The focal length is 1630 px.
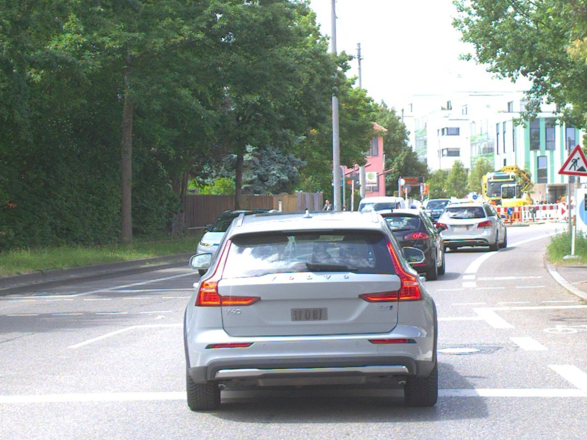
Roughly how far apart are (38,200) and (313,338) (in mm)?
39329

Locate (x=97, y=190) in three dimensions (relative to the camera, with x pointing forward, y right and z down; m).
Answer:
(53.55, -6.45, -0.97)

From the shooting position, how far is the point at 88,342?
19.7 metres

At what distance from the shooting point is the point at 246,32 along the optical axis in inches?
1769

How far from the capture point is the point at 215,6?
45.4m

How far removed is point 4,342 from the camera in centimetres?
2008

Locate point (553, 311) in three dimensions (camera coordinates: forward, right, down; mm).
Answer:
(22709, 3617, 1254)

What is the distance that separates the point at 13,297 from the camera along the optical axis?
30.8 meters

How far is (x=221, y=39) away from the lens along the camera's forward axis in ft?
146

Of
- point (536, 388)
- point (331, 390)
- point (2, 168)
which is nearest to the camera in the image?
point (331, 390)

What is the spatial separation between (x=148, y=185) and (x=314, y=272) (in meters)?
47.7

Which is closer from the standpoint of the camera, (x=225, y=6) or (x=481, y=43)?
(x=481, y=43)

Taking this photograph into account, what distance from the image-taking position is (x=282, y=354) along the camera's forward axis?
11.1 meters

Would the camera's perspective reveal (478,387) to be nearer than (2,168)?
Yes

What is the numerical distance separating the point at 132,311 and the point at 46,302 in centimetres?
367

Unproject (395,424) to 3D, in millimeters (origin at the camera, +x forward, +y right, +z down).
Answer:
(11434, 711, 1419)

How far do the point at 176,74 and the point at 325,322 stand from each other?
38.2 metres

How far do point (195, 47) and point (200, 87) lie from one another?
382 cm

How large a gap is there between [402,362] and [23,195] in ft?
126

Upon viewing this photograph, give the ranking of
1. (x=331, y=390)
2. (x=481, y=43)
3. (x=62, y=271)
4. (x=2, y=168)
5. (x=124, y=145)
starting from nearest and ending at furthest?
(x=331, y=390) → (x=62, y=271) → (x=481, y=43) → (x=2, y=168) → (x=124, y=145)

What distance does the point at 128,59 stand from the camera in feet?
143

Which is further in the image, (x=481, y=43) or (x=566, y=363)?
(x=481, y=43)

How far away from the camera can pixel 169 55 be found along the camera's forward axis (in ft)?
155
